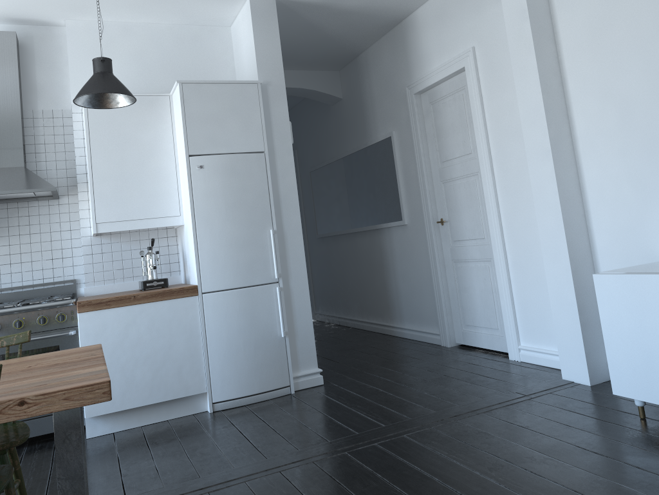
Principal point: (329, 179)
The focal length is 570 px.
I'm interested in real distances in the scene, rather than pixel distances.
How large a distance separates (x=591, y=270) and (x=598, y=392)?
2.42 feet

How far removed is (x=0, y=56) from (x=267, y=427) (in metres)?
3.35

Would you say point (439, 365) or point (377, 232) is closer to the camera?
point (439, 365)

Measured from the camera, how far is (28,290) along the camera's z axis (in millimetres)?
4315

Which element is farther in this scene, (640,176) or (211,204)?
(211,204)

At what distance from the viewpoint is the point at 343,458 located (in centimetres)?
280

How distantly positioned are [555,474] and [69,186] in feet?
12.9

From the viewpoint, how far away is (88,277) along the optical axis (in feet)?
14.4

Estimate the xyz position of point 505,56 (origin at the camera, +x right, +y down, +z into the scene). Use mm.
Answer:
(1318, -923, 4244)

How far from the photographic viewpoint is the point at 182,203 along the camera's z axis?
4.37 metres

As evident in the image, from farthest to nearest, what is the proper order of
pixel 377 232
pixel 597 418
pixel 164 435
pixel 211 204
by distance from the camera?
pixel 377 232 > pixel 211 204 > pixel 164 435 > pixel 597 418

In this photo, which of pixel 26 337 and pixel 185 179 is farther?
pixel 185 179

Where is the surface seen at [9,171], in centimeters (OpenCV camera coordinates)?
(-235, -6, 417)

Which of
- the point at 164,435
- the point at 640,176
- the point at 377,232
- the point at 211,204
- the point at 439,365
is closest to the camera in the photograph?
the point at 640,176

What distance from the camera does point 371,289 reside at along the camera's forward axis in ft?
21.3

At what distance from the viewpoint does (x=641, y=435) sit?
2.64 m

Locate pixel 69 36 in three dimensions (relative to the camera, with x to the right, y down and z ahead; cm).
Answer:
(-211, -116, 459)

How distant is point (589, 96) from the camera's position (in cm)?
358

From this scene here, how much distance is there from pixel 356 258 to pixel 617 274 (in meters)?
4.14

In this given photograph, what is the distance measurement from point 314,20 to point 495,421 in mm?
3672

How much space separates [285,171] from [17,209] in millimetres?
2087

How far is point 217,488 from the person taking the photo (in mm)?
2625

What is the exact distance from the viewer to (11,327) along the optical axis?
3687 millimetres
